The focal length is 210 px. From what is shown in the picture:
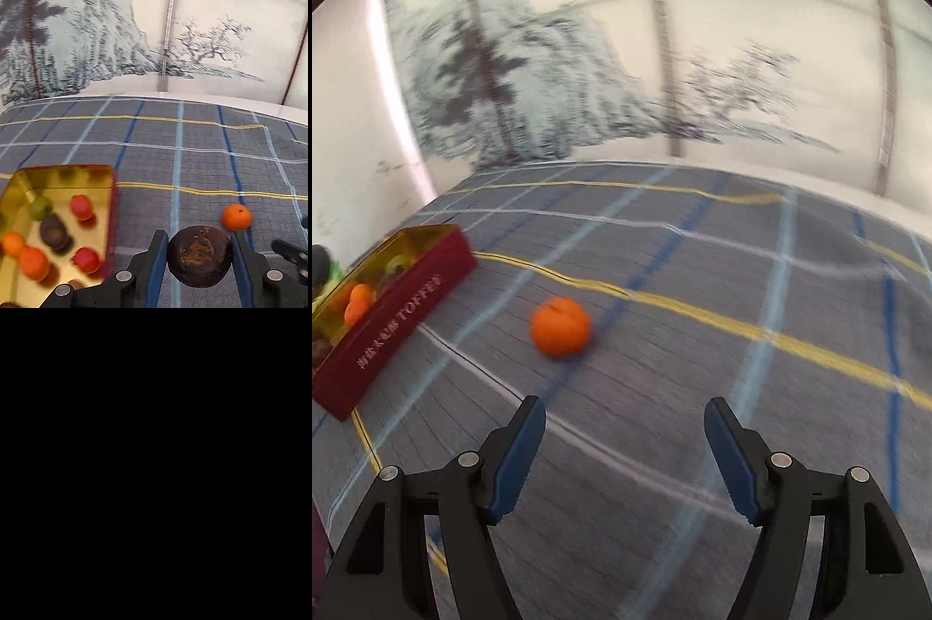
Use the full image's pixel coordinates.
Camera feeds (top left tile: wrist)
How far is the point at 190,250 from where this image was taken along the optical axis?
3.59 inches

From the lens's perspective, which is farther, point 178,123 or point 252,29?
point 252,29

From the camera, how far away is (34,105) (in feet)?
1.988

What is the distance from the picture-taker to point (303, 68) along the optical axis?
63.1 centimetres

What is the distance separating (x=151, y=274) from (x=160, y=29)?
0.732m

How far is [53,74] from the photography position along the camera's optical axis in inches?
27.22

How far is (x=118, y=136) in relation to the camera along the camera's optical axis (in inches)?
17.23

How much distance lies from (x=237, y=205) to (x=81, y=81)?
69.7 centimetres

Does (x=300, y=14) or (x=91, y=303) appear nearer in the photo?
(x=91, y=303)

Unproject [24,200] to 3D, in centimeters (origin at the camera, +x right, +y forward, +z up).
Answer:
(-22.1, 29.7, -6.5)

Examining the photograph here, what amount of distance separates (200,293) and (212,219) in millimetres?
107

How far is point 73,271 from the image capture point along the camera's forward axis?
8.45 inches

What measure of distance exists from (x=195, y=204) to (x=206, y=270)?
21.5cm

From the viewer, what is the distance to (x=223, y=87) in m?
0.736

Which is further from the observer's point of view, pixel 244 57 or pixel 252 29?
pixel 244 57

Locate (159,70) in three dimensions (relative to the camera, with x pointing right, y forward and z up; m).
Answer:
(0.007, 0.724, 0.303)

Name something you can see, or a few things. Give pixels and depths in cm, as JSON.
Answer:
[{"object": "red toffee tin", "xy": [110, 213], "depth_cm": 23.0}, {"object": "orange tangerine", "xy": [237, 217], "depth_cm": 24.3}, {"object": "checked blue-grey tablecloth", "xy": [201, 162], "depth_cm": 37.0}, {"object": "dark brown round fruit", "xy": [199, 257], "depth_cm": 8.8}]

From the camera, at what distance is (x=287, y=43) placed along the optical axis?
58.8 centimetres
